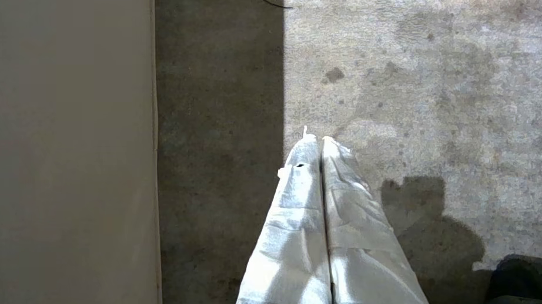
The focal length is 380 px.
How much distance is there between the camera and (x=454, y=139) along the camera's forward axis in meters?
0.52

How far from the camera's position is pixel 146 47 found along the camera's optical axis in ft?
1.12

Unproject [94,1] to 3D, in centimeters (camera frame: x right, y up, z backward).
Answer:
(-11.1, 9.4, -24.5)

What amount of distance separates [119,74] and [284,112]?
0.28m

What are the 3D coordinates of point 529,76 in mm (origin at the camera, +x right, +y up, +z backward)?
(351, 103, -508)

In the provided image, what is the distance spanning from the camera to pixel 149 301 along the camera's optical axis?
1.160 feet

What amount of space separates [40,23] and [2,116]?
0.05 m

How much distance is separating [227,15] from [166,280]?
387mm

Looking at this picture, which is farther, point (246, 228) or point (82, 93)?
point (246, 228)

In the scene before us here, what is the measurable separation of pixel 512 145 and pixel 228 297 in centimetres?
45.6

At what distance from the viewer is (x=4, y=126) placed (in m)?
0.16

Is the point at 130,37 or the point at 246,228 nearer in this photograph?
the point at 130,37

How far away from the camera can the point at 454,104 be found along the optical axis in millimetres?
515

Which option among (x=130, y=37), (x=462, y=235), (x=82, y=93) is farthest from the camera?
(x=462, y=235)

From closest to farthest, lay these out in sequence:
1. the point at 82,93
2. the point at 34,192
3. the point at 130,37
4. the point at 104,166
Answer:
the point at 34,192
the point at 82,93
the point at 104,166
the point at 130,37

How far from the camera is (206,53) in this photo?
52.9cm

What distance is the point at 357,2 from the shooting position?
51.4 cm

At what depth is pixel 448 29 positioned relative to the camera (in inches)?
20.06

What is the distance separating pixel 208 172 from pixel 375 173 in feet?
0.77

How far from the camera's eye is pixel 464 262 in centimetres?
53.0

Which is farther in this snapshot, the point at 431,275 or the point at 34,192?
the point at 431,275

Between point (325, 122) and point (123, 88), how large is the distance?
30.1 cm

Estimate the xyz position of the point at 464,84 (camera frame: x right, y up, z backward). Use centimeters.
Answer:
(26.3, 9.2, -51.3)
